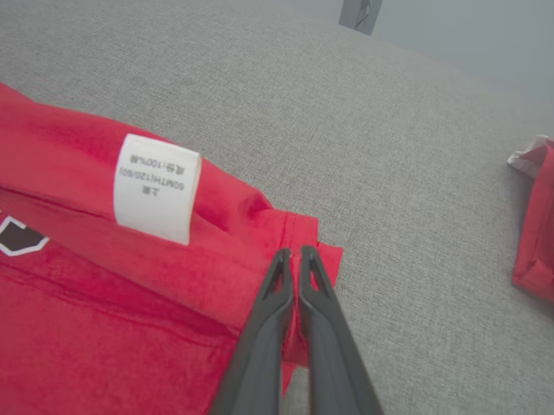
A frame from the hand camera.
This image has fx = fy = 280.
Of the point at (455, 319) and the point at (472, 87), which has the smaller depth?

point at (455, 319)

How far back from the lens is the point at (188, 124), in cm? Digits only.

19.5

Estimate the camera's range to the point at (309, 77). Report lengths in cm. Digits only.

24.5

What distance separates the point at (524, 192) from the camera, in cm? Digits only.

20.3

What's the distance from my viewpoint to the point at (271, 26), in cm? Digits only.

29.6

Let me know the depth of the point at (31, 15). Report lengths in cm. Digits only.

25.7

